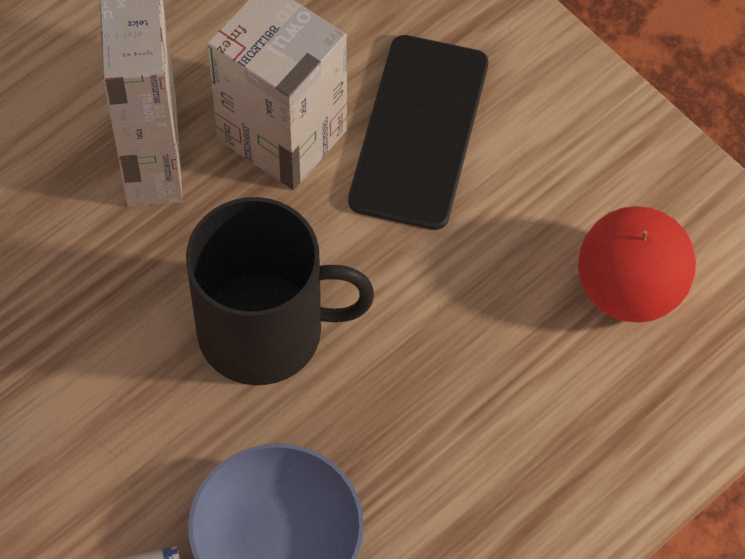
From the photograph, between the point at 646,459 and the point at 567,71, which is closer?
the point at 646,459

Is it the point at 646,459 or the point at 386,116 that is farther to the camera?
the point at 386,116

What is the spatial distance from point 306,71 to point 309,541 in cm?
31.8

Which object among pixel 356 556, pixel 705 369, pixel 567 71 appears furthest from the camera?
pixel 567 71

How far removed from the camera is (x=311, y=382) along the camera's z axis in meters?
1.479

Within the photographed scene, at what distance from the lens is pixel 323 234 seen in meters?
1.532

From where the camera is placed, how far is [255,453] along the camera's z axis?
4.687 feet

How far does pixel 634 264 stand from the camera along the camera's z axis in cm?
144.3

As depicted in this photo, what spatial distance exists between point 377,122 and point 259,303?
0.169 m

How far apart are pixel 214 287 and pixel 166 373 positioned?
71mm

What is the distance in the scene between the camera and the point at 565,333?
1.499m

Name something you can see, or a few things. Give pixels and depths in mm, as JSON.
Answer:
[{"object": "box", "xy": [141, 99], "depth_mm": 1410}]

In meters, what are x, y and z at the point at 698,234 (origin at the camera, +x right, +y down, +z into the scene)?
(0.237, -0.033, 1.536)

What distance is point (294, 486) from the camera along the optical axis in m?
1.438

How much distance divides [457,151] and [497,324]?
139 mm

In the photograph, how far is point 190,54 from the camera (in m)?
1.599

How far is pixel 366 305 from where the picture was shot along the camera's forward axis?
1446 millimetres

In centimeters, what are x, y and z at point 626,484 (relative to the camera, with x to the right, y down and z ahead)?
(17.4, 14.0, 144.8)
